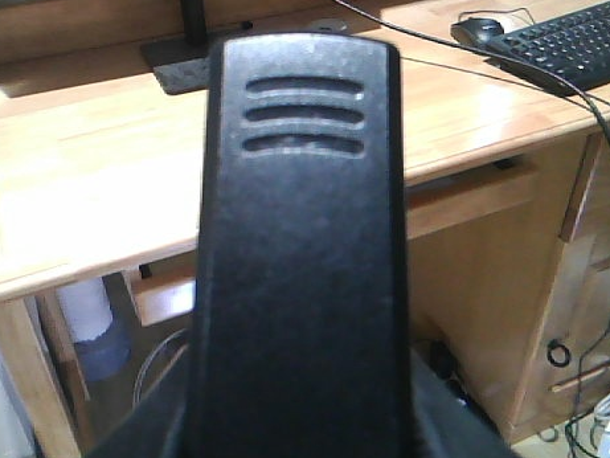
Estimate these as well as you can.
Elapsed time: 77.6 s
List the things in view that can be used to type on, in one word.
Keyboard

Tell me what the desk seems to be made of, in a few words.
Light-coloured wood.

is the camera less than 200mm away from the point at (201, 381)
yes

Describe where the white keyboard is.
The keyboard is black rather than white, and it's on the desk at the upper right.

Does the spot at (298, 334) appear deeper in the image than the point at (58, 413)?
no

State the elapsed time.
The elapsed time is 77.6 s.

